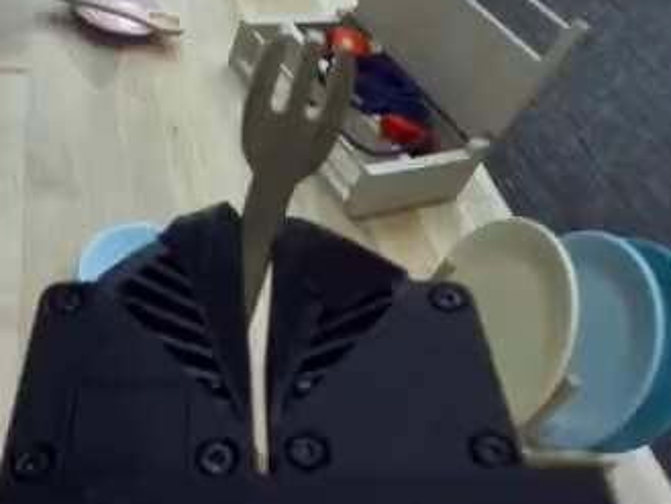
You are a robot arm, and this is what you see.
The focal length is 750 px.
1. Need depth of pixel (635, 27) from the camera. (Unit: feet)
11.5
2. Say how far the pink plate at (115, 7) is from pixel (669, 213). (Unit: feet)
7.4
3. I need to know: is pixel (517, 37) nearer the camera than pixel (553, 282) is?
No
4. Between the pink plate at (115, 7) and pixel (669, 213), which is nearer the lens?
pink plate at (115, 7)
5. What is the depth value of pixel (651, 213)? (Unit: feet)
7.9
